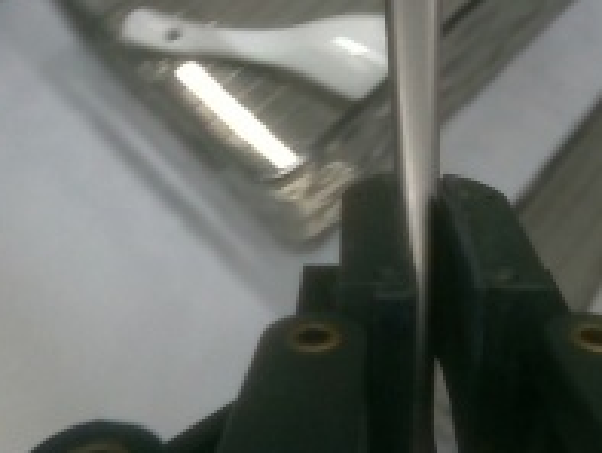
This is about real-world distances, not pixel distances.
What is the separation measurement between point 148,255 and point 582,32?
0.670 feet

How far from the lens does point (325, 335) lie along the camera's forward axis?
2.78 inches

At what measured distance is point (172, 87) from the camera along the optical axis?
28.5 cm

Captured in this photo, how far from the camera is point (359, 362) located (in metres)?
0.065

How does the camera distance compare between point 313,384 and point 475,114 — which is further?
point 475,114

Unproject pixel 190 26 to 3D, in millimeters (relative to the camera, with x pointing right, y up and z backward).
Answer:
(-47, 87, -287)

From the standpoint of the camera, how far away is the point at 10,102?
0.968ft

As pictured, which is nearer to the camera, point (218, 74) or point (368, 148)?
point (368, 148)

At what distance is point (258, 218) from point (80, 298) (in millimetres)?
73

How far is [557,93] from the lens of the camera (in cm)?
26.6

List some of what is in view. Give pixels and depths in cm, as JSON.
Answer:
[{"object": "metal utensil", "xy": [414, 1], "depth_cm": 10.9}]

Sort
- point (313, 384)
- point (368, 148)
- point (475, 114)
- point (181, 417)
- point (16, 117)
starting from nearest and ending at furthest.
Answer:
point (313, 384)
point (368, 148)
point (181, 417)
point (475, 114)
point (16, 117)

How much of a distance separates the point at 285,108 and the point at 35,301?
0.402 ft

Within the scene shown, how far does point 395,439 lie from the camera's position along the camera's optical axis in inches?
3.01

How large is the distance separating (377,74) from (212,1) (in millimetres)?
92

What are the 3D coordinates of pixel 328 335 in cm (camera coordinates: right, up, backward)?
(0.3, -1.1, -7.0)

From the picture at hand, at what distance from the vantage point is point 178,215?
0.881ft

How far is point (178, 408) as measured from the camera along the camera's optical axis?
24.5 centimetres
